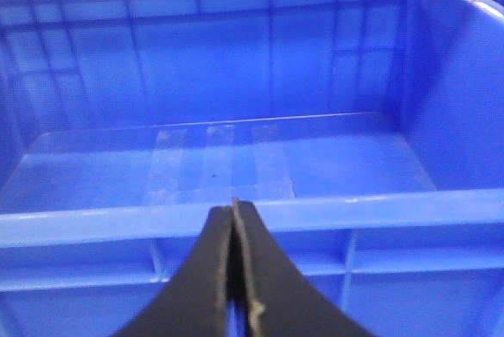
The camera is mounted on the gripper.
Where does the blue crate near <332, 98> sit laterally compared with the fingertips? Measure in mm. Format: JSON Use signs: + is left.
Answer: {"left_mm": -111}
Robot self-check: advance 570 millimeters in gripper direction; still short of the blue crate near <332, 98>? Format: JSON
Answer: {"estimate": false}
